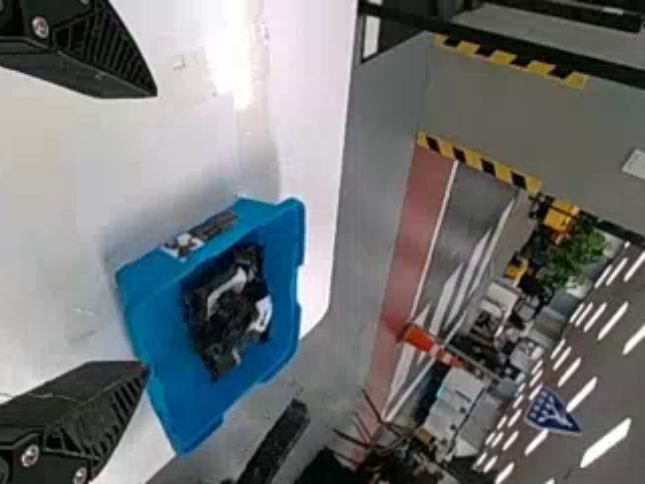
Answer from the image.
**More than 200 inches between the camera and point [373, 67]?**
No

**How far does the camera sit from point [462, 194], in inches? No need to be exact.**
About 167 inches

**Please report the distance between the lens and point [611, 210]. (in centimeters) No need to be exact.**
About 226 centimeters

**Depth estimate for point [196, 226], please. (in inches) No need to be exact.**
About 19 inches

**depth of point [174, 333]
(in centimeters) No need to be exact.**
About 54 centimeters

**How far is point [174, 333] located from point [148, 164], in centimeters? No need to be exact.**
About 23 centimeters

